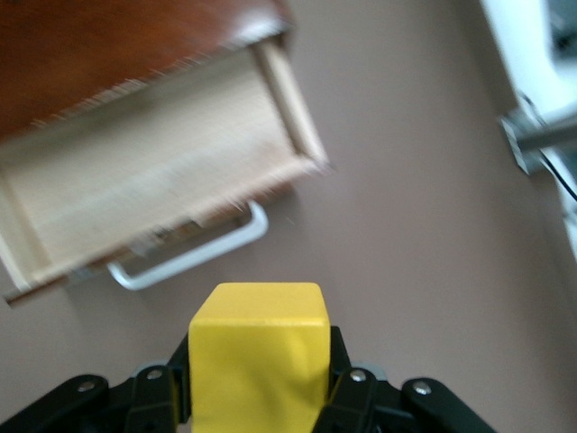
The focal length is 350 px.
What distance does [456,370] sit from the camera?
1.829 ft

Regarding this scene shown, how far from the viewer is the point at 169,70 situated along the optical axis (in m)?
0.302

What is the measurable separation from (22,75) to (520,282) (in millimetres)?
695

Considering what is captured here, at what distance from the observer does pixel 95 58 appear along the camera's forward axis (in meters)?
0.294

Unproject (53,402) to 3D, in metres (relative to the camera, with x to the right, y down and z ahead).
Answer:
(-0.069, 0.054, 0.100)

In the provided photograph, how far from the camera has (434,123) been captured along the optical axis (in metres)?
0.541

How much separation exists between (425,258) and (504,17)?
1.255ft

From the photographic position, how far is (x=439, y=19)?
536mm

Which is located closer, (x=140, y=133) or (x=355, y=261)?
(x=140, y=133)

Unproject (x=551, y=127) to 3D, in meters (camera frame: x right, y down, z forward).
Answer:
(0.378, -0.131, 0.501)

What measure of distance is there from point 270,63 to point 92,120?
202mm

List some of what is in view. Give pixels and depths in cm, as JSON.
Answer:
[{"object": "yellow block", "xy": [259, 356], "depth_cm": 12.0}]

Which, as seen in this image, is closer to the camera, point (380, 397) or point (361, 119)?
point (380, 397)

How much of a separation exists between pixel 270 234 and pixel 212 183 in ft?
0.514

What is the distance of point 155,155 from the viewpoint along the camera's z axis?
383 millimetres

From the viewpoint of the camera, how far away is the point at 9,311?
490 mm

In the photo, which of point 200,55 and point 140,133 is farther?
point 140,133

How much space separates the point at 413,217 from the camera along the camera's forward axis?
54.3 centimetres
